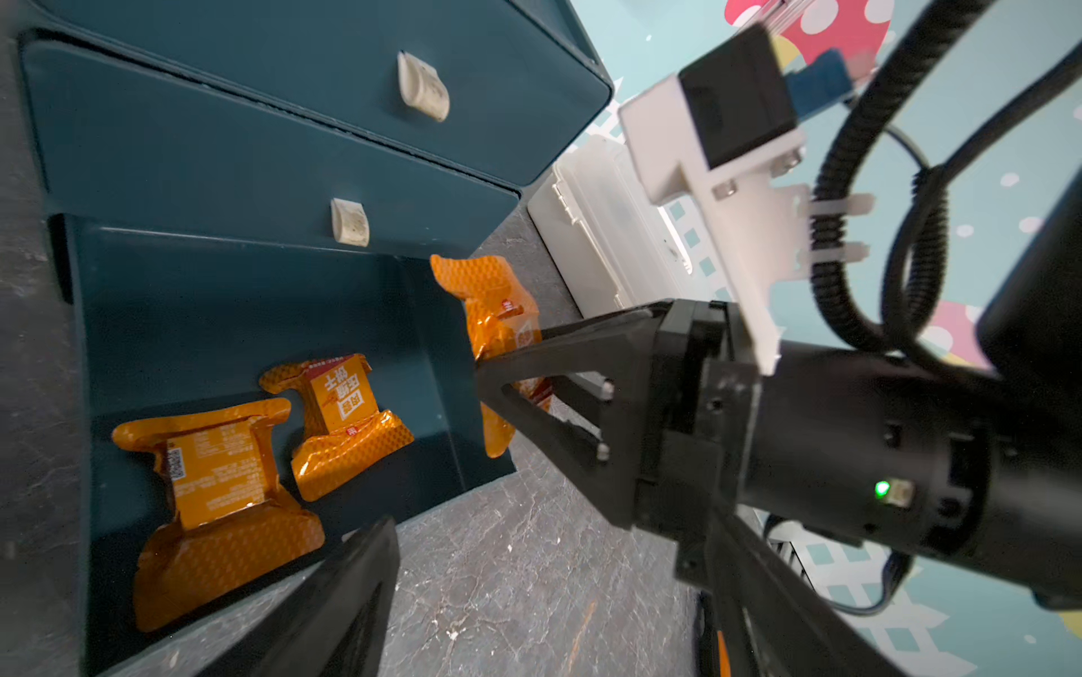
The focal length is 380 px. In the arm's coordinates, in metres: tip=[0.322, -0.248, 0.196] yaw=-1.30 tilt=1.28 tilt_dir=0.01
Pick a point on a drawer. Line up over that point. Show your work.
Drawer: at (163, 153)
Going straight down, the gripper lands at: (320, 613)
Error right in the image: about -0.129 m
Error up in the image: about 0.105 m
Image right, in the arm's axes = (cos(yaw), sin(yaw)) = (cos(-1.30), sin(-1.30)) = (0.267, -0.964)
Image up, in the arm's axes = (-sin(yaw), cos(yaw)) = (0.964, 0.267)
Move = error right * image right + error up * image up = -0.129 * (0.267, -0.964) + 0.105 * (0.964, 0.267) = (0.067, 0.152) m
Goal = tip + move = (0.322, -0.248) + (0.067, 0.152) = (0.389, -0.096) m
Distance to move = sqrt(0.067^2 + 0.152^2) = 0.166 m
Already lined up (within 0.02 m)? 0.166 >= 0.02, so no
